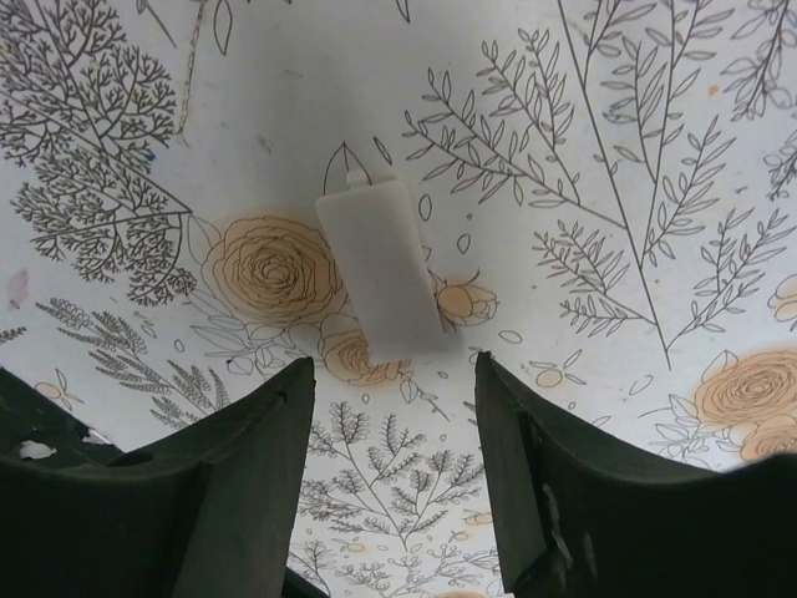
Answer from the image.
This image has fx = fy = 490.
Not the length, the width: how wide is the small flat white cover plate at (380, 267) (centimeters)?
Probably around 2.4 cm.

